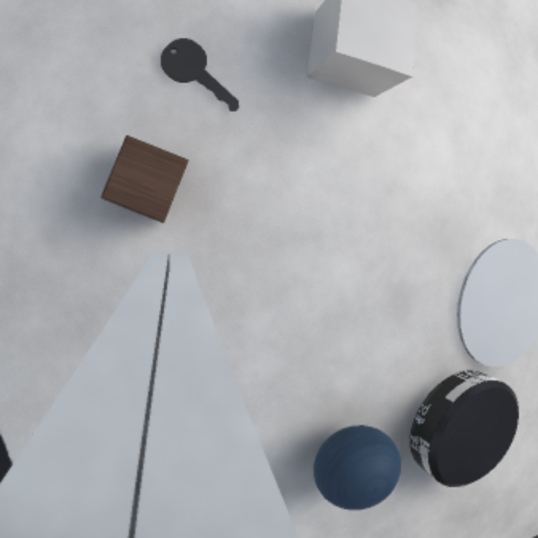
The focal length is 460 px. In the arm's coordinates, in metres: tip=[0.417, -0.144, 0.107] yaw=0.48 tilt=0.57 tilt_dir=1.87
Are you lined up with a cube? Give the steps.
Cube: pixel (145, 179)
Where the gripper would land: (160, 240)
Error right in the image ≈ -0.009 m
Error up in the image ≈ 0.033 m
Image right, in the arm's axes = (cos(yaw), sin(yaw)) = (cos(0.48), sin(0.48)) = (0.887, 0.462)
Image up, in the arm's axes = (-sin(yaw), cos(yaw)) = (-0.462, 0.887)
Move = error right × image right + error up × image up = -0.009 × (0.887, 0.462) + 0.033 × (-0.462, 0.887) = (-0.023, 0.025) m
Goal = tip + move = (0.417, -0.144) + (-0.023, 0.025) = (0.394, -0.119) m
Distance to move = √((-0.023)² + 0.025²) = 0.034 m
Lined up (within 0.02 m)? 0.034 ≥ 0.02, so no
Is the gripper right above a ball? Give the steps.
Ball: pixel (357, 467)
Where the gripper would land: (160, 240)
Error right in the image ≈ 0.109 m
Error up in the image ≈ -0.130 m
Image right, in the arm's axes = (cos(yaw), sin(yaw)) = (cos(0.48), sin(0.48)) = (0.887, 0.462)
Image up, in the arm's axes = (-sin(yaw), cos(yaw)) = (-0.462, 0.887)
Move = error right × image right + error up × image up = 0.109 × (0.887, 0.462) + (-0.130) × (-0.462, 0.887) = (0.157, -0.065) m
Goal = tip + move = (0.417, -0.144) + (0.157, -0.065) = (0.574, -0.209) m
Distance to move = √(0.157² + (-0.065)²) = 0.170 m
Lined up (within 0.02 m)? 0.170 ≥ 0.02, so no
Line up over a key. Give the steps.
Key: pixel (193, 69)
Where the gripper would land: (160, 240)
Error right in the image ≈ 0.017 m
Error up in the image ≈ 0.103 m
Image right, in the arm's axes = (cos(yaw), sin(yaw)) = (cos(0.48), sin(0.48)) = (0.887, 0.462)
Image up, in the arm's axes = (-sin(yaw), cos(yaw)) = (-0.462, 0.887)
Move = error right × image right + error up × image up = 0.017 × (0.887, 0.462) + 0.103 × (-0.462, 0.887) = (-0.033, 0.099) m
Goal = tip + move = (0.417, -0.144) + (-0.033, 0.099) = (0.384, -0.045) m
Distance to move = √((-0.033)² + 0.099²) = 0.104 m
Lined up already (within 0.02 m)? 0.104 ≥ 0.02, so no
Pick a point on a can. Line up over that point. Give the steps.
Can: pixel (463, 427)
Where the gripper would land: (160, 240)
Error right in the image ≈ 0.199 m
Error up in the image ≈ -0.127 m
Image right, in the arm's axes = (cos(yaw), sin(yaw)) = (cos(0.48), sin(0.48)) = (0.887, 0.462)
Image up, in the arm's axes = (-sin(yaw), cos(yaw)) = (-0.462, 0.887)
Move = error right × image right + error up × image up = 0.199 × (0.887, 0.462) + (-0.127) × (-0.462, 0.887) = (0.235, -0.021) m
Goal = tip + move = (0.417, -0.144) + (0.235, -0.021) = (0.652, -0.165) m
Distance to move = √(0.235² + (-0.021)²) = 0.236 m
Lined up already (within 0.02 m)? 0.236 ≥ 0.02, so no
